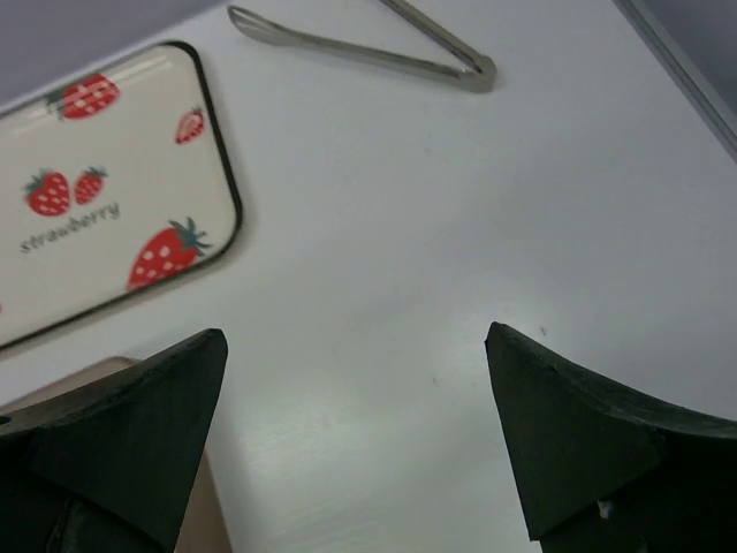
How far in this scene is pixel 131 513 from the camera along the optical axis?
0.09 m

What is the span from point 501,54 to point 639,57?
0.387 feet

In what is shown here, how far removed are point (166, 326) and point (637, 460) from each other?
15.60 inches

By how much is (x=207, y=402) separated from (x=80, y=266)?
0.37 m

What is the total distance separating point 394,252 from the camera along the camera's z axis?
1.250ft

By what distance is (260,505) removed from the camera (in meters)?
0.34

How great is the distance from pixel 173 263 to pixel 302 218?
125mm

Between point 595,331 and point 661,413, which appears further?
point 595,331

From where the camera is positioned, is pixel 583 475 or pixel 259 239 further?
pixel 259 239

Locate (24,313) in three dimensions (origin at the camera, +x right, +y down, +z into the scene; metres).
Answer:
(-0.325, 0.032, 0.423)

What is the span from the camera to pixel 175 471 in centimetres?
11.2

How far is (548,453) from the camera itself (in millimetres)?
99

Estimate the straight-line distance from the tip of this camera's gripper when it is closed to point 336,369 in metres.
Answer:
0.22

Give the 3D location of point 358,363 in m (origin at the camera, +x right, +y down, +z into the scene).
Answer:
(-0.009, 0.066, 0.359)

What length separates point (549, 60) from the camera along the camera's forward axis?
0.41 meters

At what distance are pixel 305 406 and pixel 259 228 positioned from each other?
0.529 feet

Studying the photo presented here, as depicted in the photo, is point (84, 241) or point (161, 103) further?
point (161, 103)

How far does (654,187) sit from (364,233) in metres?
0.24

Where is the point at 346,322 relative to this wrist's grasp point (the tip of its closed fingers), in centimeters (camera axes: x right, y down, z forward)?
(-1.5, 1.5, 22.2)

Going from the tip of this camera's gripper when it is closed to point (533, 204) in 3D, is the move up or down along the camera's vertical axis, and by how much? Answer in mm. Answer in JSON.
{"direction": "up", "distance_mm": 81}

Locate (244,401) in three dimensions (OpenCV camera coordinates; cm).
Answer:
(-10.2, 9.8, 36.6)

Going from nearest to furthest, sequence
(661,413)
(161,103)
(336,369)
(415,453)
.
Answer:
(661,413) → (415,453) → (336,369) → (161,103)

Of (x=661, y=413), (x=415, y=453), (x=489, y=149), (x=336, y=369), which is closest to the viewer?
(x=661, y=413)

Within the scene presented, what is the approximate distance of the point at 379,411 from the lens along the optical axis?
346 mm

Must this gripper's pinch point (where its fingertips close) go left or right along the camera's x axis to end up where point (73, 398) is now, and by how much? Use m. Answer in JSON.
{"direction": "left", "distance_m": 0.055}

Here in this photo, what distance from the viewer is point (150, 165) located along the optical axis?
447mm

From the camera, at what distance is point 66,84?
49.2cm
